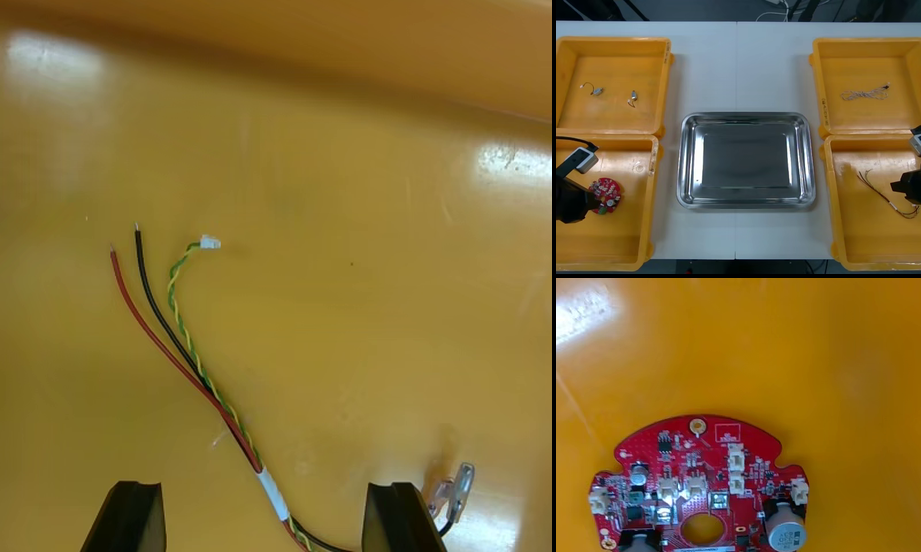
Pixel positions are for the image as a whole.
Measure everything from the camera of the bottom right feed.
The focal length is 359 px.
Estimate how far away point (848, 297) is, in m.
0.141
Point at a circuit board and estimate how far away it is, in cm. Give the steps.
Location: (699, 503)
Edges: (589, 488), (804, 517)
Size in the image = sqrt((804 - 589)^2 + (517 - 488)^2) = 217 px
Real size ≈ 9.0 cm
Depth = focal length * real size / size in the image = 359 * 9.0 / 217 = 14.9 cm
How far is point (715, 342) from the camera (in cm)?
14.2
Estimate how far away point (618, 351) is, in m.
0.139
